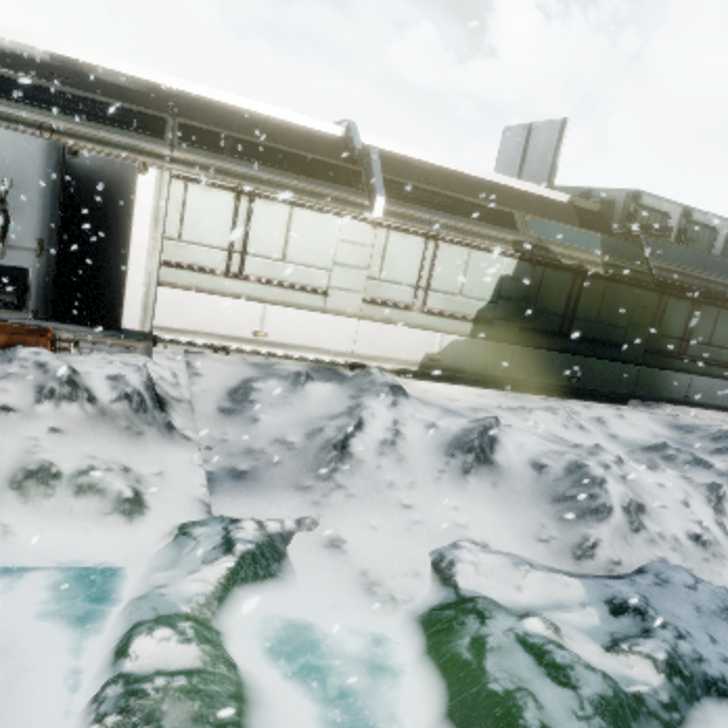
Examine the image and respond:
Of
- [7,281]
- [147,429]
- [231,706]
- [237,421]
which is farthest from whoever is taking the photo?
[7,281]

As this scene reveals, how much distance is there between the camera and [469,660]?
5.57 meters

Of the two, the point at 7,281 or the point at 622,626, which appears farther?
the point at 7,281

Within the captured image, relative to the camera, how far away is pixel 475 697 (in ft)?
16.7

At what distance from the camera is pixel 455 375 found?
14.0 m

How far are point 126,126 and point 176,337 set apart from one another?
7244 mm

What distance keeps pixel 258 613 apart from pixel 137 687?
5.99 feet

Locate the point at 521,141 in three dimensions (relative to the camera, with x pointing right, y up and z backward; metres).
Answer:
(5.17, 7.10, -21.83)

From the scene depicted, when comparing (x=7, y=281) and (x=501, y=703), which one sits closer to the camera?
(x=501, y=703)

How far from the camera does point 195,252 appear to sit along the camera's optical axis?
11.8 metres

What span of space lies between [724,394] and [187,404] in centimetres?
1369

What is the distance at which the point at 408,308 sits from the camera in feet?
43.6

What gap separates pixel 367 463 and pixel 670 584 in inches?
163

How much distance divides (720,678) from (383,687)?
132 inches

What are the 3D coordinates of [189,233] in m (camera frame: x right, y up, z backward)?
(-2.86, 2.14, -11.68)

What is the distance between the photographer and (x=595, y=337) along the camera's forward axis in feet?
49.0

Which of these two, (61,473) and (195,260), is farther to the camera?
(195,260)

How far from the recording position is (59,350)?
9.88 m

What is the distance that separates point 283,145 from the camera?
13946 millimetres

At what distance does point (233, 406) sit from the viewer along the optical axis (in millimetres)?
10170

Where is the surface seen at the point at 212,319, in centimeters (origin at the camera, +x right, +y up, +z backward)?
(-260, 75, -1212)

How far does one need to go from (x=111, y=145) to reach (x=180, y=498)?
21.2 feet

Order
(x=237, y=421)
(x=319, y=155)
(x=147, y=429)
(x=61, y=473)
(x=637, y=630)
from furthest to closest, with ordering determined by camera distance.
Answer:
(x=319, y=155)
(x=237, y=421)
(x=147, y=429)
(x=61, y=473)
(x=637, y=630)
